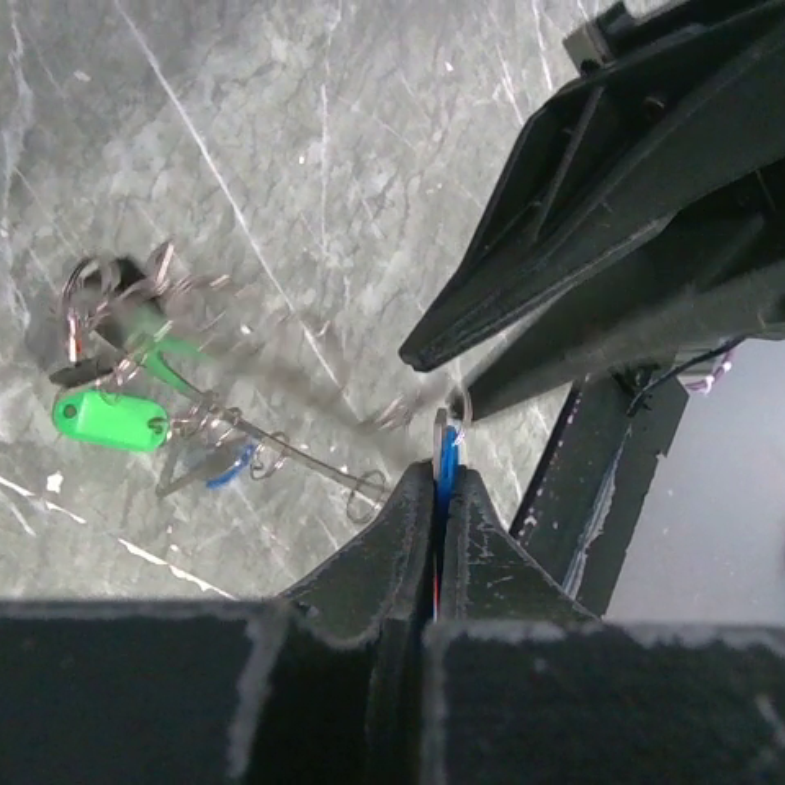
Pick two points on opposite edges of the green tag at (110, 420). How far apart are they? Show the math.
Actual span ≈ 2.5 cm
Edges: (106, 447), (116, 393)
Apparent span = √((116 - 106)² + (447 - 393)²) = 55 px
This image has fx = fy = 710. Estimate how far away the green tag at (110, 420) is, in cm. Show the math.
Depth = focal length · actual span / apparent span = 710 · 2.5 / 55 = 32.3 cm
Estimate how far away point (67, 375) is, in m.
0.303
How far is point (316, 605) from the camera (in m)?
0.077
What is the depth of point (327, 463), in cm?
38.9
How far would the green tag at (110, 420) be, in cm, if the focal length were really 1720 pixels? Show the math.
Depth = focal length · actual span / apparent span = 1720 · 2.5 / 55 = 78.2 cm
